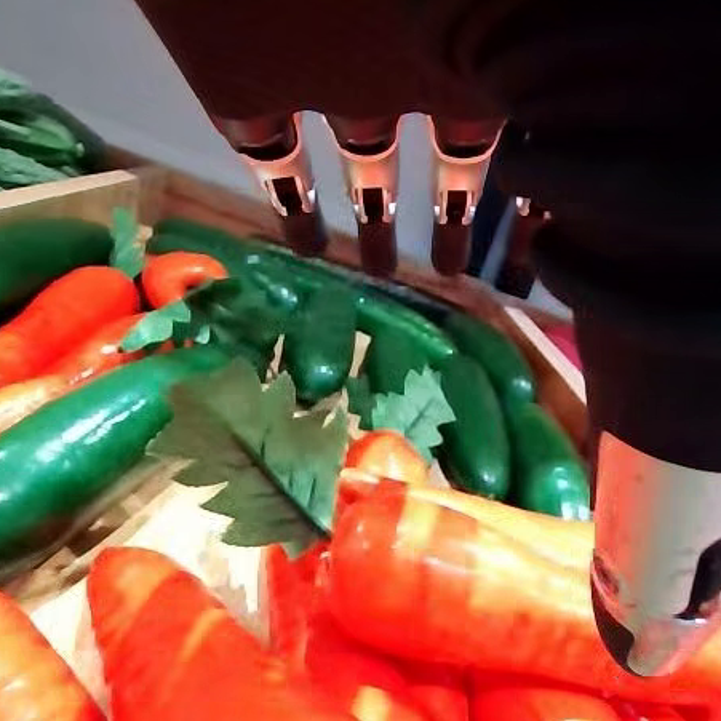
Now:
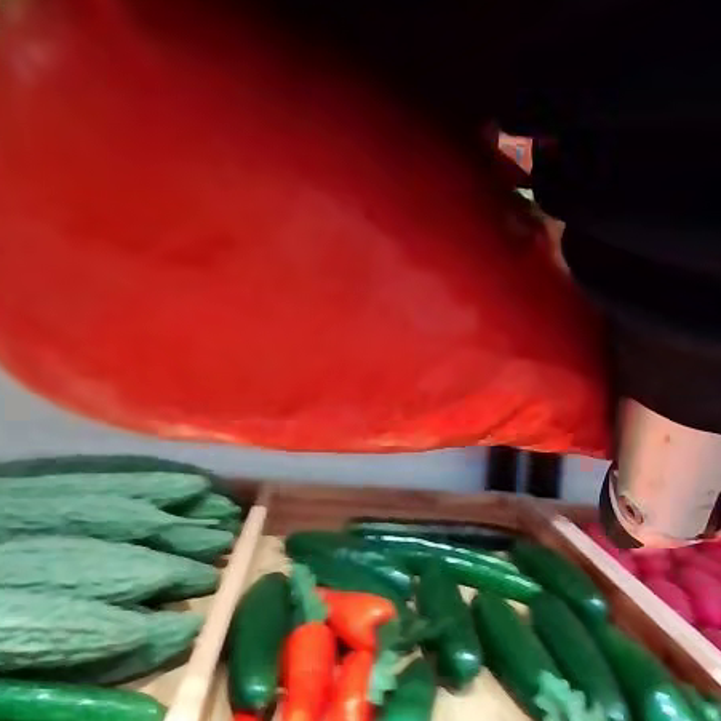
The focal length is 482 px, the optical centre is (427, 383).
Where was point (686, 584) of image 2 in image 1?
hidden
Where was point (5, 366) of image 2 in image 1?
out of view
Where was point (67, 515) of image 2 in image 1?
out of view
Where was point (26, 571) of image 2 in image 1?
out of view
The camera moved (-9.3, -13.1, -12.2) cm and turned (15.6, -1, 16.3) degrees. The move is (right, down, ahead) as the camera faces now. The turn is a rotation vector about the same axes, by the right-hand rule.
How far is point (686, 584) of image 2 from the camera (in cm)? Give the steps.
Same point in image 1: hidden, so can't triangulate
Estimated depth ≈ 46.1 cm
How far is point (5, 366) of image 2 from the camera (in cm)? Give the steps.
Same point in image 1: out of view, so can't triangulate
Estimated depth ≈ 9.0 cm
